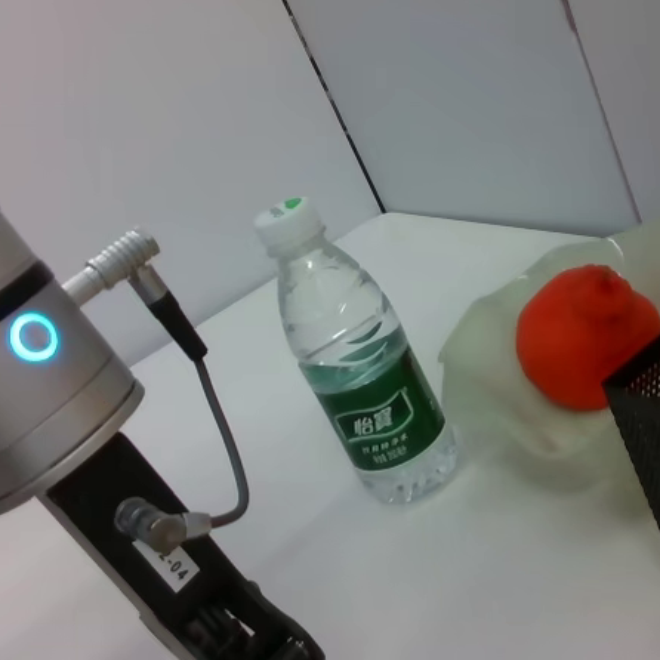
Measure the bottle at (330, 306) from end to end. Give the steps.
Physical size ~ 17.7 cm
Edges: (280, 205), (424, 493)
Apparent size = sqrt((424 - 280)**2 + (493 - 205)**2) = 322 px
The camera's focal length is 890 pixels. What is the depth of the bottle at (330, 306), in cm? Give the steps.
Depth = focal length * physical size / apparent size = 890 * 17.7 / 322 = 48.9 cm
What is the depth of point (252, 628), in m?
0.357
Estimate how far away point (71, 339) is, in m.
0.313
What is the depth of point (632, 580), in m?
0.389
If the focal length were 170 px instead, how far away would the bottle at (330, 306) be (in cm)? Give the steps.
Depth = focal length * physical size / apparent size = 170 * 17.7 / 322 = 9.3 cm
